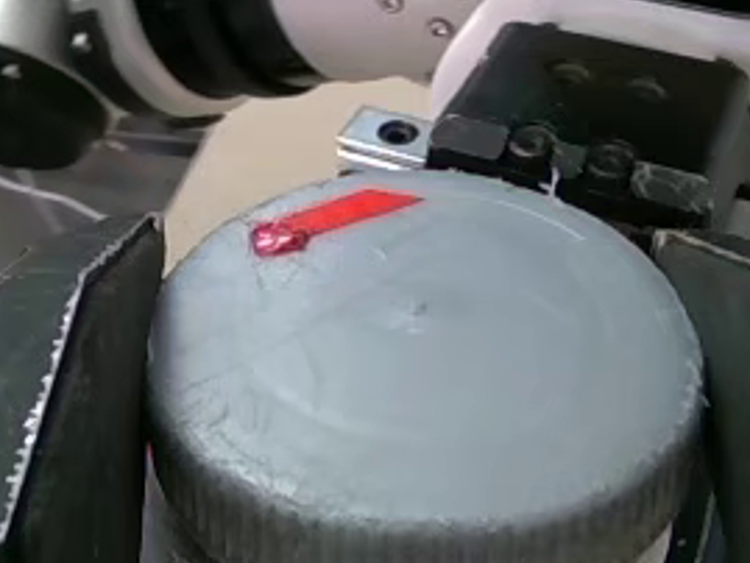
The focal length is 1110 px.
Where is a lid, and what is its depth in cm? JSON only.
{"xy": [425, 422], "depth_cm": 8.0}
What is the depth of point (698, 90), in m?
0.14
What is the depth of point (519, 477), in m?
0.08
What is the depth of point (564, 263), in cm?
9.7
